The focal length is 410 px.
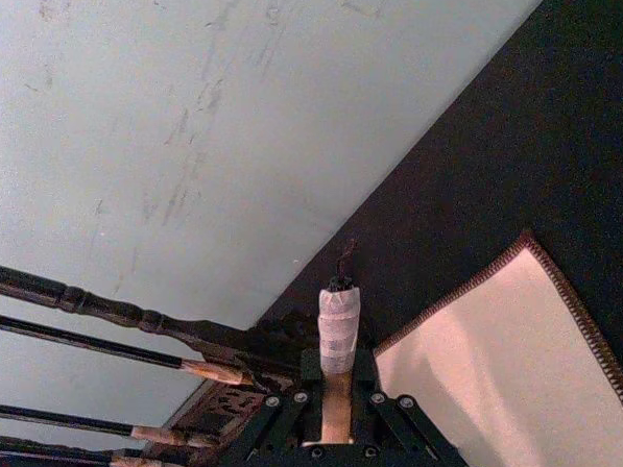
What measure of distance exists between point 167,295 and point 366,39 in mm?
369

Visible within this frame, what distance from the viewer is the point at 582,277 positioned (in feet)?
0.628

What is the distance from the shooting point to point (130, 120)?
0.331 metres

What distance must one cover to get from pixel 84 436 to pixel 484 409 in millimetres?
872

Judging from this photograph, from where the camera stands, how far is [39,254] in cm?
43.8

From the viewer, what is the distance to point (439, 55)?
12.04 inches

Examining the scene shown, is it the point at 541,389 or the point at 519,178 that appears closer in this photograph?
the point at 541,389

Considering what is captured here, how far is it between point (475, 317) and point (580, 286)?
0.195ft

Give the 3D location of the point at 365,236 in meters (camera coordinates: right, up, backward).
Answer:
(0.049, -0.002, -0.373)

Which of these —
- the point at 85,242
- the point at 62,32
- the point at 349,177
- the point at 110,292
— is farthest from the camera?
the point at 110,292

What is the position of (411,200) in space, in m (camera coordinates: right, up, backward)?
(0.080, 0.026, -0.328)

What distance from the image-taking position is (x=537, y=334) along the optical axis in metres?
0.200

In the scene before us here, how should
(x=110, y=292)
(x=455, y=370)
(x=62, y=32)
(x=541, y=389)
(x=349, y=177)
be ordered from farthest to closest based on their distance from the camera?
(x=110, y=292) > (x=349, y=177) > (x=62, y=32) > (x=455, y=370) > (x=541, y=389)

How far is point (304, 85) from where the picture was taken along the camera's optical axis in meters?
0.318

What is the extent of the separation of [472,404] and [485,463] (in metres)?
0.028

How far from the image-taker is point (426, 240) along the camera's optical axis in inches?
11.70

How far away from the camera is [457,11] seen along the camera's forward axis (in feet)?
0.932

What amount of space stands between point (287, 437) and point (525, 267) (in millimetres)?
157

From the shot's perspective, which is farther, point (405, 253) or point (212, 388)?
point (405, 253)

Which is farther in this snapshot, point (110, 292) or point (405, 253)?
point (110, 292)

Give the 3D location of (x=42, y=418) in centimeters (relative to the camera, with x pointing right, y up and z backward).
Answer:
(-18.9, -13.0, -28.9)

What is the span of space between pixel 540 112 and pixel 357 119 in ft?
0.463

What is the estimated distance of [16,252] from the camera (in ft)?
1.421
